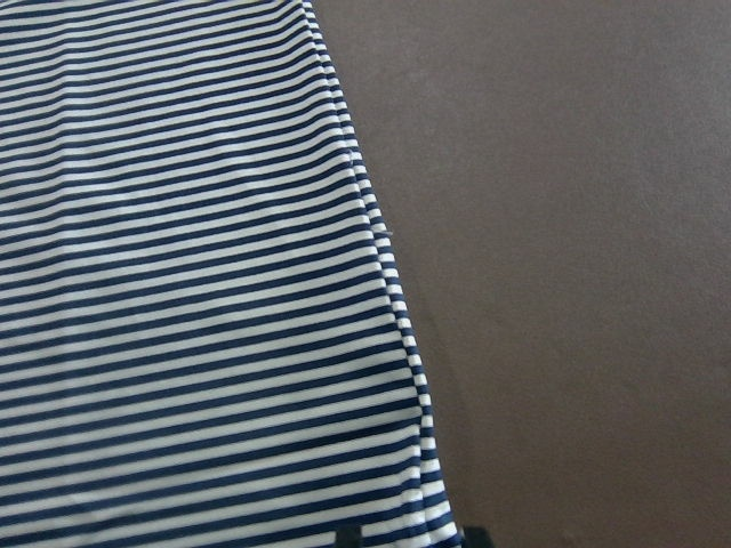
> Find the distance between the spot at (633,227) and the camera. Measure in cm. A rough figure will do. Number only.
19
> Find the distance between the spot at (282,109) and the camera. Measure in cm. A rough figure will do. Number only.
22
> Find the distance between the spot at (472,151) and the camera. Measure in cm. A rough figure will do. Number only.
21
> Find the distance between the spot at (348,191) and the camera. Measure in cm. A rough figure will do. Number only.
20
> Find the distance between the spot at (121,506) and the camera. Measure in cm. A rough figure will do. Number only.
17
